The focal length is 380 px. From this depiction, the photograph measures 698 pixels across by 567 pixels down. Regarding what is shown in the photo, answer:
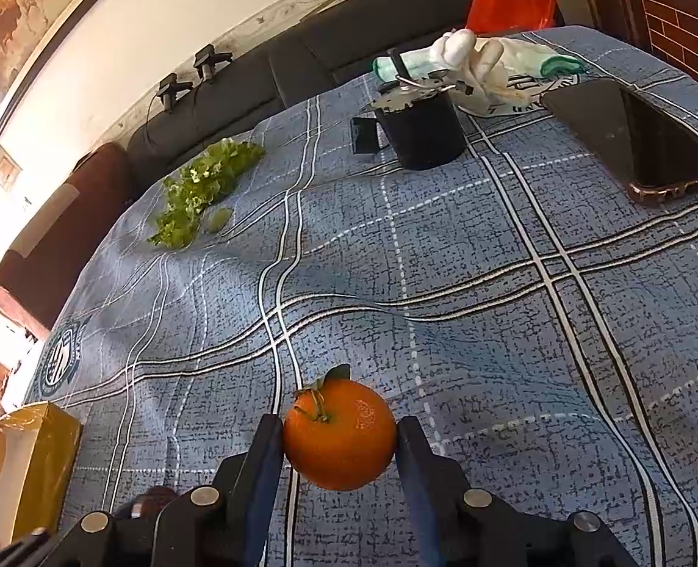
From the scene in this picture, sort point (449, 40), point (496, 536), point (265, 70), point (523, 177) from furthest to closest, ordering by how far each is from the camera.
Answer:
point (265, 70) > point (449, 40) > point (523, 177) > point (496, 536)

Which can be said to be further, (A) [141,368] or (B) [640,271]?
(A) [141,368]

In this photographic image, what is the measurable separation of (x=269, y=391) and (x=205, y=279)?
11.8 centimetres

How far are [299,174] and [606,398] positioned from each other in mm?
325

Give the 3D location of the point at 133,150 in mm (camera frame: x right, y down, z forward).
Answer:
(-953, -629, 1414)

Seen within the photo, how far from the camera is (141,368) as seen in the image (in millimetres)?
250

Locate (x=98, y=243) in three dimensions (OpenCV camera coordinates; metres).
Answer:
(-1.072, -0.205, 1.354)

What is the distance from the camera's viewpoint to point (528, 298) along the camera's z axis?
0.155m

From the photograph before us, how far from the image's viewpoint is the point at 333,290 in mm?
199

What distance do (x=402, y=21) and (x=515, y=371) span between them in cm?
132.5

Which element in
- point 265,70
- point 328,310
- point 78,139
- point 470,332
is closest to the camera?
point 470,332

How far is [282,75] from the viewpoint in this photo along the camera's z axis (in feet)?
3.907

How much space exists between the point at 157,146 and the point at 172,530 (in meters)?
1.658

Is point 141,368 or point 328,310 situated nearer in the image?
point 328,310

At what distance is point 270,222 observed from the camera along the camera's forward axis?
1.007ft

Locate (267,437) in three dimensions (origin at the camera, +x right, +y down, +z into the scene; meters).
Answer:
(-0.023, 0.044, 0.099)

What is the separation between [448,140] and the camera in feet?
0.821

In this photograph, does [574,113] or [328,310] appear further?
[574,113]

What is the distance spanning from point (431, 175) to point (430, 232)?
47 mm

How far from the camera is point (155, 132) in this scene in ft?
4.455

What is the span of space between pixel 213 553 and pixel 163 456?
6.63 inches

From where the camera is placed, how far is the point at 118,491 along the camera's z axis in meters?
0.190

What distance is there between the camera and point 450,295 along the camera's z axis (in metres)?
0.180
